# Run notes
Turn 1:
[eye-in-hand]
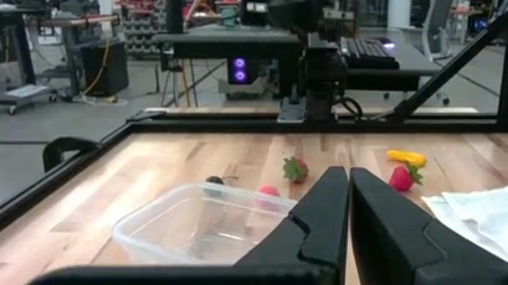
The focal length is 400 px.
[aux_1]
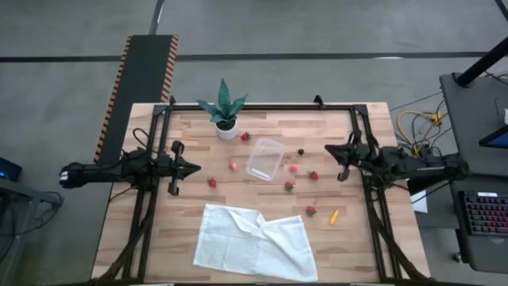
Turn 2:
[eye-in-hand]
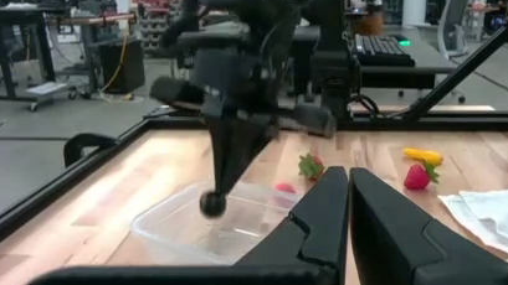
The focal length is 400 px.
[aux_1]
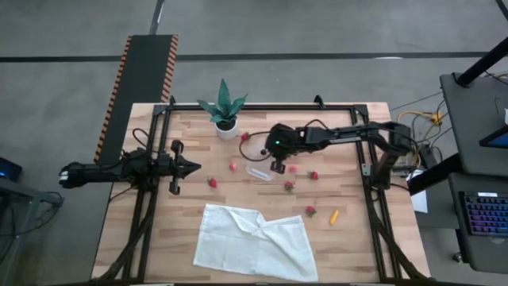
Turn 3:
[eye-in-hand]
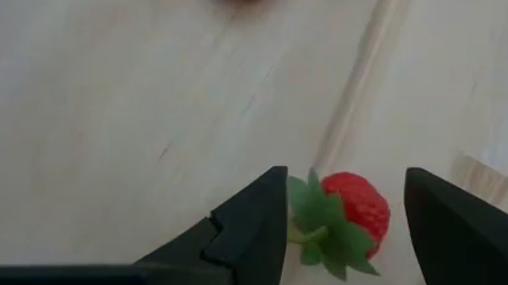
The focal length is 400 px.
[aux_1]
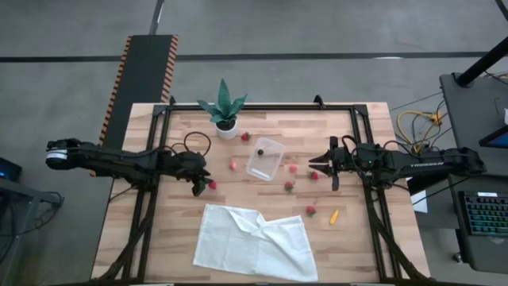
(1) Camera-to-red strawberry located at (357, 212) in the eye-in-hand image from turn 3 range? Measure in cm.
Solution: 12.2 centimeters
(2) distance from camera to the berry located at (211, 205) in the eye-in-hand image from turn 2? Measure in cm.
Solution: 43.5 centimeters
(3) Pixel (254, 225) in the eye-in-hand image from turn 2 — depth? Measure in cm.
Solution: 49.8 centimeters
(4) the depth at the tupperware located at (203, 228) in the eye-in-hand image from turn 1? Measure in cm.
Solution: 52.4 centimeters
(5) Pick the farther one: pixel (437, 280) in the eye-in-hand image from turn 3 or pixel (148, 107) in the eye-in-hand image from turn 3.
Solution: pixel (148, 107) in the eye-in-hand image from turn 3
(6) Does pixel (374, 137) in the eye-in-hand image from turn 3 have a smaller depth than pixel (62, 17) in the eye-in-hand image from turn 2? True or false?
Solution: true
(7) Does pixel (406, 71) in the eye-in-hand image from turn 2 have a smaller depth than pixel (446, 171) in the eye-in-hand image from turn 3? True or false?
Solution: false
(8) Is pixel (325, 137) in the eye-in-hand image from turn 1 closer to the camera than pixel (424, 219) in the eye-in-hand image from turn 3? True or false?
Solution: false
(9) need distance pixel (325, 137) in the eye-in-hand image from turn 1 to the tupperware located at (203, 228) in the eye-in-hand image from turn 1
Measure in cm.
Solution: 38.6 centimeters
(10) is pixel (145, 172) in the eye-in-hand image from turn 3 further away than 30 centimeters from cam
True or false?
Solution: false
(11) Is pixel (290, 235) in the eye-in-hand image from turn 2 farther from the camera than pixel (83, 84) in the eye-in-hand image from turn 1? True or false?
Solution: false
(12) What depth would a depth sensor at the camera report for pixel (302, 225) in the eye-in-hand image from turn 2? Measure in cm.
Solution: 7.2 centimeters
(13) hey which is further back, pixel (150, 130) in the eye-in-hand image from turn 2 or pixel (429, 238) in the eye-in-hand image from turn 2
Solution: pixel (150, 130) in the eye-in-hand image from turn 2
